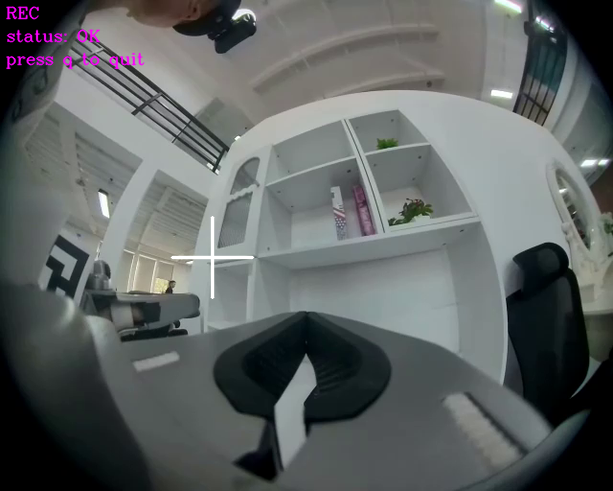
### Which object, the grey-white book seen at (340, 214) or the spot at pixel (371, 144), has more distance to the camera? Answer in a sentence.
In this photo, of the grey-white book seen at (340, 214) and the spot at pixel (371, 144), the more distant one is the spot at pixel (371, 144).

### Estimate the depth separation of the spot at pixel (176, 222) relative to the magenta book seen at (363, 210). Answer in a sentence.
The depth gap between the magenta book seen at (363, 210) and the farther spot at pixel (176, 222) is 201.4 cm.

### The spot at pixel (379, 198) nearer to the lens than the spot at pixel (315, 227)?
yes

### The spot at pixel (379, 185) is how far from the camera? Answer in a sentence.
The spot at pixel (379, 185) lies at roughly 59.4 cm from the camera.

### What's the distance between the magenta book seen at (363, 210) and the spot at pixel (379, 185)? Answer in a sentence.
A straight line from the magenta book seen at (363, 210) to the spot at pixel (379, 185) would be 22.9 cm long.

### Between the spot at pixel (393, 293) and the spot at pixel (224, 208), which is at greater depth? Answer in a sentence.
Checking the spot at pixel (393, 293) against the spot at pixel (224, 208), the farther from the camera turns out to be the spot at pixel (224, 208).

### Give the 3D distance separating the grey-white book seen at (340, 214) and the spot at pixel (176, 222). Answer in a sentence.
As the crow flies, the grey-white book seen at (340, 214) to the spot at pixel (176, 222) is 359.2 cm.

